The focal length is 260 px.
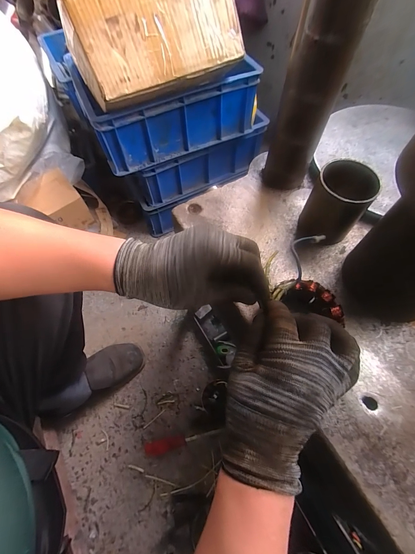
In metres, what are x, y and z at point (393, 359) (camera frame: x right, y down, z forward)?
(0.211, 0.094, 0.294)

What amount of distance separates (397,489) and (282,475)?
0.128 metres

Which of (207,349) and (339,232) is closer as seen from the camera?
(339,232)

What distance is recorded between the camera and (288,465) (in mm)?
217

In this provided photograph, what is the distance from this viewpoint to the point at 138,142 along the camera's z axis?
0.595m

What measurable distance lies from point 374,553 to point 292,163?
1.781 feet

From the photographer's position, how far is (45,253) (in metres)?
0.250

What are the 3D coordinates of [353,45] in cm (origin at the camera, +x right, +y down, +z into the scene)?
(13.8, -21.9, 24.6)

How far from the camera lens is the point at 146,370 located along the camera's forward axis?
0.710m

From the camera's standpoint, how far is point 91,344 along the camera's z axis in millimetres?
746

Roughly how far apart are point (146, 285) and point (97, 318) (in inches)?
23.83

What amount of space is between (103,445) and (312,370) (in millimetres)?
635

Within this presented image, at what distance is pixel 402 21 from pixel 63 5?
780 millimetres

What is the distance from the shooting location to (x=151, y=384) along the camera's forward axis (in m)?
0.695

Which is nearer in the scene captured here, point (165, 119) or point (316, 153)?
point (316, 153)

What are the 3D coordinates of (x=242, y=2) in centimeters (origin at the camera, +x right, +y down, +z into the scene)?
(11.2, -88.4, 83.9)

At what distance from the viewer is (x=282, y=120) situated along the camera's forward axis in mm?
333

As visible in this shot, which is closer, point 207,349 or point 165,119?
point 165,119

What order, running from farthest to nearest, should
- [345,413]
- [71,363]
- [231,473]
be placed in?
[71,363] → [345,413] → [231,473]

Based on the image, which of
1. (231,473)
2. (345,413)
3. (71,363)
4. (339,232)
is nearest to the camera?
(231,473)

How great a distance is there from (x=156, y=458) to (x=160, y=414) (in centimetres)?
9.2

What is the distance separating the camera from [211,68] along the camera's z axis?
1.587 feet

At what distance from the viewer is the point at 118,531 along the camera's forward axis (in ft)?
1.861
